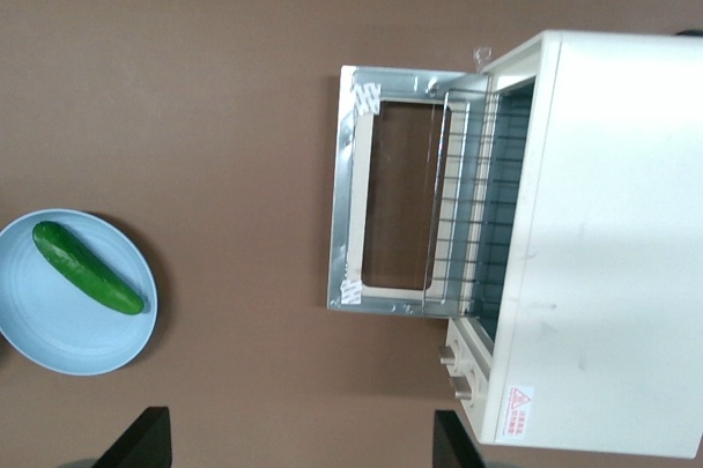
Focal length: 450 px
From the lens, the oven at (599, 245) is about 36 cm away.
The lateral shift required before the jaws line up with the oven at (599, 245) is 22 cm right.
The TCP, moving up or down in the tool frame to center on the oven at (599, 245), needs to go 4 cm up.
